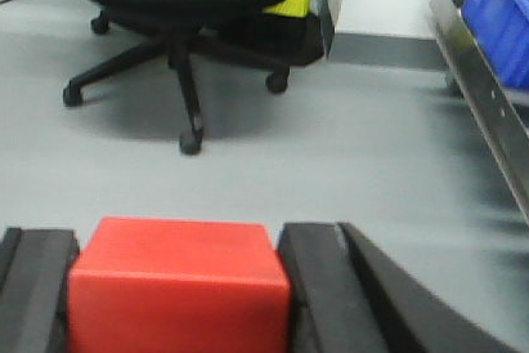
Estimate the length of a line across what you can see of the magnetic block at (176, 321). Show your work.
True size ≈ 3.3 cm
Edge pixels: (70, 321), (286, 321)
Size in pixels = 286 − 70 = 216 px
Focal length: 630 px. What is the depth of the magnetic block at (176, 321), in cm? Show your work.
Depth = focal length × true size ÷ size in pixels = 630 × 3.3 ÷ 216 = 9.6 cm
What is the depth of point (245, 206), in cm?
142.6
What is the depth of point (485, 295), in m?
1.26
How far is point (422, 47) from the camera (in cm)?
182.5
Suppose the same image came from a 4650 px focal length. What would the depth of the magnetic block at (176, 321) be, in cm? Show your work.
Depth = focal length × true size ÷ size in pixels = 4650 × 3.3 ÷ 216 = 71.0 cm
